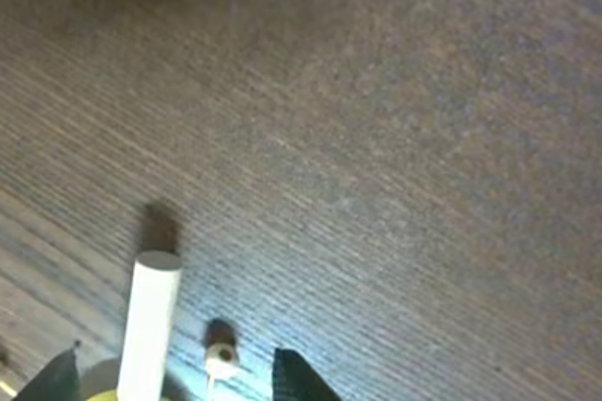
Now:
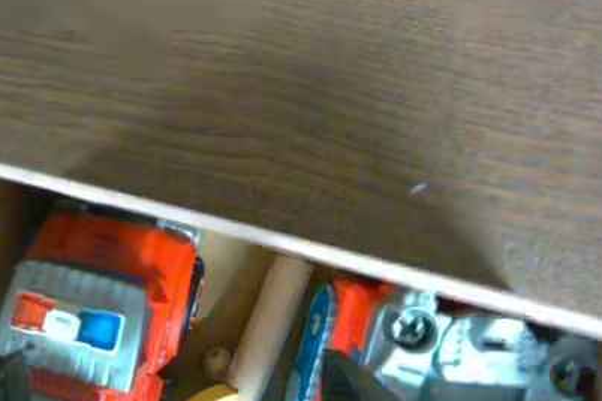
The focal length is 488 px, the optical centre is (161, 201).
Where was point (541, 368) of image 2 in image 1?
out of view
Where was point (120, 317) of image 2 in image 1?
out of view
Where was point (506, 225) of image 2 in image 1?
out of view
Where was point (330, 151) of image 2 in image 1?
out of view
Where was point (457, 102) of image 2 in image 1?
out of view
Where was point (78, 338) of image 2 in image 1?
out of view
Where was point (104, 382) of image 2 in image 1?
out of view
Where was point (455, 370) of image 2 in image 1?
out of view
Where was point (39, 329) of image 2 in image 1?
out of view
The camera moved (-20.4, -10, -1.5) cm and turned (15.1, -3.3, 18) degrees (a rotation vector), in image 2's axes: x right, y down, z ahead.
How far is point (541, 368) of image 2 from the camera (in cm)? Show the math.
Match in image 1: out of view, so can't triangulate
Depth by eye ≈ 12.6 cm
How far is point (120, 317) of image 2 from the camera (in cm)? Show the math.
Match in image 1: out of view, so can't triangulate
Depth by eye ≈ 13.2 cm
